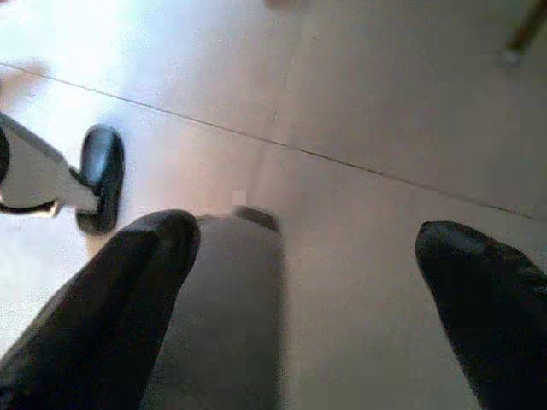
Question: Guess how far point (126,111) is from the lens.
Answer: 601 mm

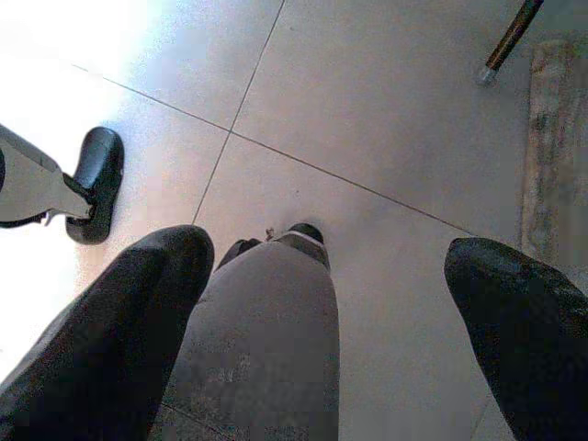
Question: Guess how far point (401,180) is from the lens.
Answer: 598 mm

